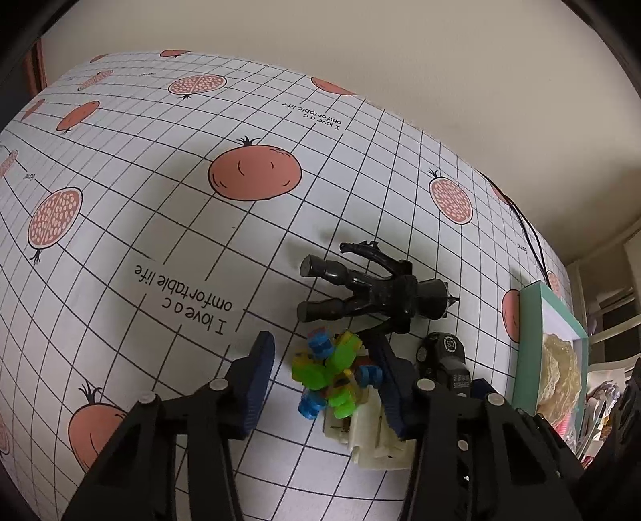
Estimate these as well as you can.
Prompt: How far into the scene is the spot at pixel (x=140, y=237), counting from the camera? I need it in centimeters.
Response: 12.5 centimeters

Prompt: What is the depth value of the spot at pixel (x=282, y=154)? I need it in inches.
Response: 7.1 inches

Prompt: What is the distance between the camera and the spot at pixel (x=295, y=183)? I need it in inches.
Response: 6.8 inches

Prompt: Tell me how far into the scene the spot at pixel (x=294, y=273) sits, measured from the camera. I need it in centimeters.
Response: 14.7 centimeters

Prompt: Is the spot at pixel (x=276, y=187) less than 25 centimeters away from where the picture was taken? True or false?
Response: True

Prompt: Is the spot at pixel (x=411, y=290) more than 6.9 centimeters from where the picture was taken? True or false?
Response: True

